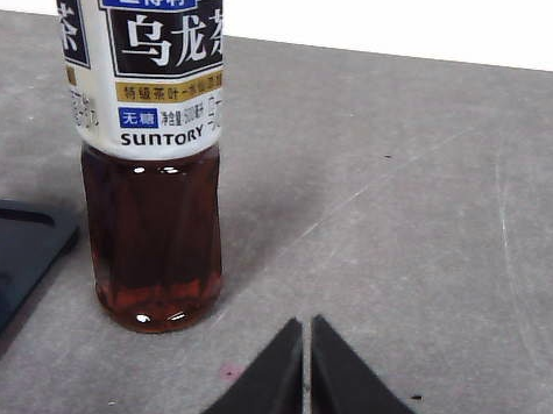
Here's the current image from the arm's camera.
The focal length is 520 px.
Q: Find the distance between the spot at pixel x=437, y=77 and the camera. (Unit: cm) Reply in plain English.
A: Approximately 62.0 cm.
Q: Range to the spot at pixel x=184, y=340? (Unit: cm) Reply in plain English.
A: The depth is 26.5 cm.
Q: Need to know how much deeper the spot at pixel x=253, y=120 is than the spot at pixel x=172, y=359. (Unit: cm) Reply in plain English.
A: The spot at pixel x=253, y=120 sits 22.6 cm further back.
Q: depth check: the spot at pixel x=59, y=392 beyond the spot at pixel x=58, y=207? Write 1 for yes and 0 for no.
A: 0
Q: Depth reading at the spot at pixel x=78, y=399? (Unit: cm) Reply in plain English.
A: That's 23.4 cm.
